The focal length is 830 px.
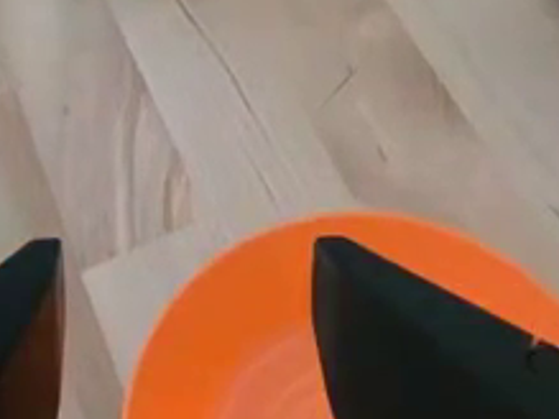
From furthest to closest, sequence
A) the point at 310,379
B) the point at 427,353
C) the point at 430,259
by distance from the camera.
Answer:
the point at 310,379
the point at 430,259
the point at 427,353

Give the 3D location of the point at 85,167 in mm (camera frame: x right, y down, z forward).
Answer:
(-68, -15, 285)

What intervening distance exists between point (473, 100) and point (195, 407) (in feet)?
0.455

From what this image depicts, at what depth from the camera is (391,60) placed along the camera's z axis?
0.297 m

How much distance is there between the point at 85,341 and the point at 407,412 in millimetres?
193

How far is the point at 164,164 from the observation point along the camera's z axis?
11.17 inches

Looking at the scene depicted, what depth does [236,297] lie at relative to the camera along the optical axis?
0.752 feet

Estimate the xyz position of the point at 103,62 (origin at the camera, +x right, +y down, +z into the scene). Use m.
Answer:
(-0.066, -0.055, 0.301)

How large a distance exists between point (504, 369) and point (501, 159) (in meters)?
0.215

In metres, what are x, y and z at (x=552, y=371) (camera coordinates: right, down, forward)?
(0.022, 0.013, 0.075)

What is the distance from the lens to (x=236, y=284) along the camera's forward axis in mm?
227

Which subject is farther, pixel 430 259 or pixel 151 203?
pixel 151 203

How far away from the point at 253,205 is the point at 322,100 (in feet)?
0.149

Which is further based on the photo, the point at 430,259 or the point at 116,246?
the point at 116,246

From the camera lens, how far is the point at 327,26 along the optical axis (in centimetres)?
30.4

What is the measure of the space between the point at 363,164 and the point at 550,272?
0.063m

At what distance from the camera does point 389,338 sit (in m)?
0.086

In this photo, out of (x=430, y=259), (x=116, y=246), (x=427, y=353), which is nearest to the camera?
(x=427, y=353)

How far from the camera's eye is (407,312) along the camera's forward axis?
85 millimetres

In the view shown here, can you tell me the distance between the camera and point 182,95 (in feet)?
0.966

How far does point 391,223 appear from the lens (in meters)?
0.225

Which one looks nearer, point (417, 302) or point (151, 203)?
point (417, 302)

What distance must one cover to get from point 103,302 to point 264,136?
0.078 metres
